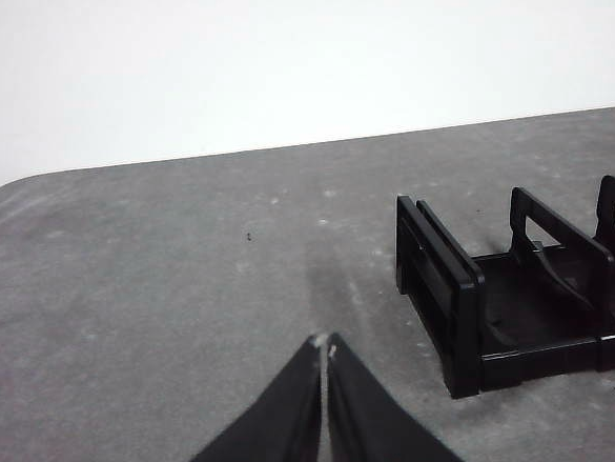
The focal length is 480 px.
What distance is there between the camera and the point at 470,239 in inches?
16.95

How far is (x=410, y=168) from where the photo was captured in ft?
1.966

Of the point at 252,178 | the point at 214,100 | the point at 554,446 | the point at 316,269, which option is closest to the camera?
the point at 554,446

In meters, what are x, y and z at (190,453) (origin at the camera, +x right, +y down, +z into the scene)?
(-0.063, 0.120, 0.259)

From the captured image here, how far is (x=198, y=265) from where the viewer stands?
0.438 metres

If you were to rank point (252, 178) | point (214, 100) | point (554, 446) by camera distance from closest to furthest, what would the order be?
point (554, 446)
point (252, 178)
point (214, 100)

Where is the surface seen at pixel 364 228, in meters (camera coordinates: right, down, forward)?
(0.056, -0.002, 0.469)

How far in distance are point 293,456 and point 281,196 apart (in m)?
0.488

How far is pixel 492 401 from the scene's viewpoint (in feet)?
0.878

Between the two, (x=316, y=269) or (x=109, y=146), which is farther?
(x=109, y=146)

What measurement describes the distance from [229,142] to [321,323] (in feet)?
1.481

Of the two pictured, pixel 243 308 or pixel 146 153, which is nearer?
pixel 243 308

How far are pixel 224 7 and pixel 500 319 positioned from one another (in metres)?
0.545

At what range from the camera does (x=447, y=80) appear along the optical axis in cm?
71.4

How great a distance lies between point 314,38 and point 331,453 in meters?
0.574

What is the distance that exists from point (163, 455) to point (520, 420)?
19.4cm

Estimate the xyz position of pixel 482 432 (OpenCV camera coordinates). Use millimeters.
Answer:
(93, 107, 251)

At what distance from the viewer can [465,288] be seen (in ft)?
0.786

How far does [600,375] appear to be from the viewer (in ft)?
0.909

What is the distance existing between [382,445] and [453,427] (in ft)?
0.681

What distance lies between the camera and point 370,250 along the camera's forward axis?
1.412 ft

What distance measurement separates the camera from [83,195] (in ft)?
2.052

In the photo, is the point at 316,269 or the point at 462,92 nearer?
the point at 316,269
